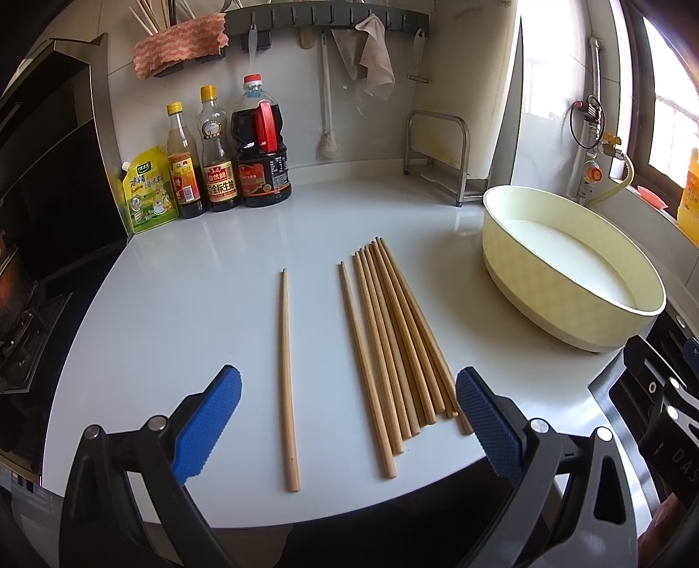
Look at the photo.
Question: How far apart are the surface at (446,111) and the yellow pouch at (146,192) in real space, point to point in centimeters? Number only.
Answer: 64.3

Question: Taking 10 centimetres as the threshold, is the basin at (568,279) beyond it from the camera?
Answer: Yes.

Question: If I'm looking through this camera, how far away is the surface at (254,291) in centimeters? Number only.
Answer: 29.0

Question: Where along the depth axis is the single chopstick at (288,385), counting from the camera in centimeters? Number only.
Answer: 19.8

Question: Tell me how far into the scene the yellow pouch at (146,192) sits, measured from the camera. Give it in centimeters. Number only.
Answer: 42.7

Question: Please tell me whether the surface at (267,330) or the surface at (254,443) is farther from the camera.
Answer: surface at (267,330)

